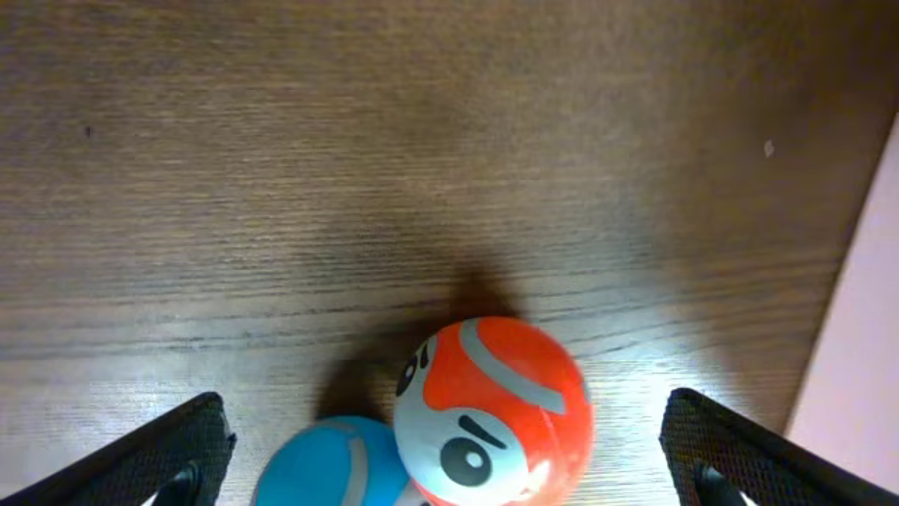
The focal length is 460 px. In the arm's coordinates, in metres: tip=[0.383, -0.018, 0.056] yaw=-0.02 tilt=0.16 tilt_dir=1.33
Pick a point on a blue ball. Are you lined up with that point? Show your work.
Blue ball: pixel (335, 468)
Where the gripper would land: (443, 340)
Error right in the image ≈ -0.031 m
Error up in the image ≈ -0.039 m
Image right, in the arm's axes = (cos(yaw), sin(yaw)) = (cos(-0.02), sin(-0.02)) = (1.000, -0.020)
Image up, in the arm's axes = (-sin(yaw), cos(yaw)) = (0.020, 1.000)
Move = error right × image right + error up × image up = -0.031 × (1.000, -0.020) + (-0.039) × (0.020, 1.000) = (-0.032, -0.038) m
Goal = tip + move = (0.383, -0.018) + (-0.032, -0.038) = (0.351, -0.056) m
Distance to move = √((-0.032)² + (-0.038)²) = 0.050 m
Lined up (within 0.02 m)? 0.050 ≥ 0.02, so no
